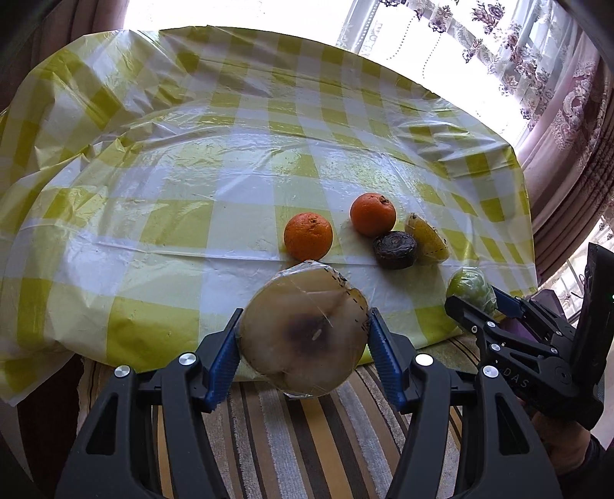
Tell me the distance between the camera and the spot at (468, 315). Give it in centimeters. No need to be exact. Just the number.

15

Which has more distance from the camera: the spot at (209, 207) or the spot at (339, 418)?

spot at (209, 207)

Does the camera see the spot at (120, 255) from a shorter distance than the spot at (289, 451)? Answer yes or no.

no

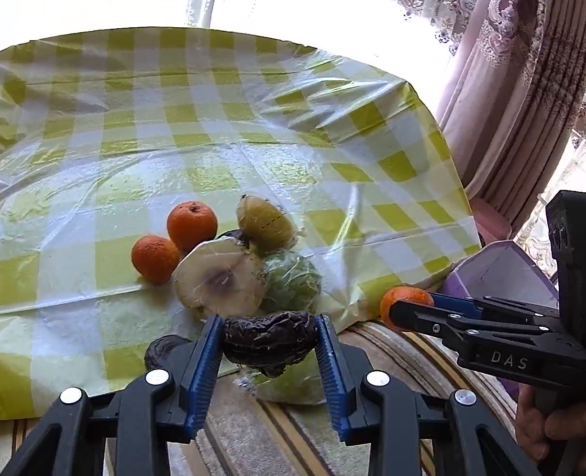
Tell me the distance between the camera and the spot at (88, 101). Give it in centimeters. No need to be exact. Just the number.

40

Which has more distance from the camera: the spot at (206, 9) or the spot at (310, 162)?

spot at (206, 9)

Does the camera see the spot at (490, 398) from a shorter distance than the spot at (199, 36)? Answer yes or no.

yes

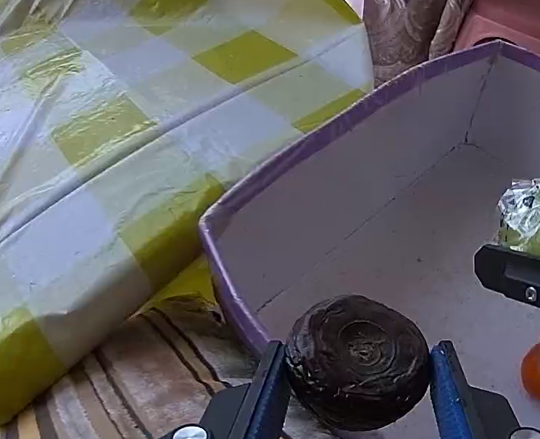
Tell me the distance between the camera and the spot at (288, 83). Give it in centimeters. No need to be exact. Just the number.

28

Which has more distance from the camera: the spot at (499, 23) or the spot at (520, 353)?

spot at (499, 23)

Does the camera see the spot at (83, 141) from a shorter distance than the spot at (415, 139)? Answer yes or no.

yes

